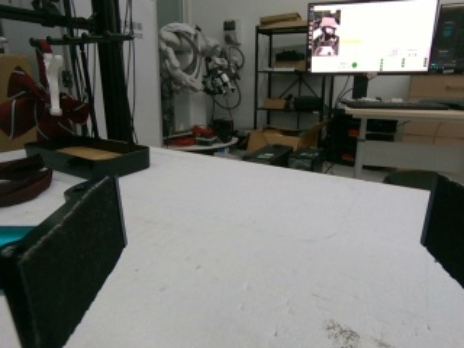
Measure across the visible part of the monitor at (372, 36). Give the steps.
Actual span ≈ 58.4 cm
Opposite edges: (308, 36), (431, 36)
Span in the image = 431 − 308 = 123 px
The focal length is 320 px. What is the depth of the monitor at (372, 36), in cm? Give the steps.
Depth = focal length × actual span / span in the image = 320 × 58.4 / 123 = 151.9 cm
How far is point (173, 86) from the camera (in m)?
2.909
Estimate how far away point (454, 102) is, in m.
1.458
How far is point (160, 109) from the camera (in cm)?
253.6
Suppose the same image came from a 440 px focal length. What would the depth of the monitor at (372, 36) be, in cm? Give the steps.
Depth = focal length × actual span / span in the image = 440 × 58.4 / 123 = 208.9 cm
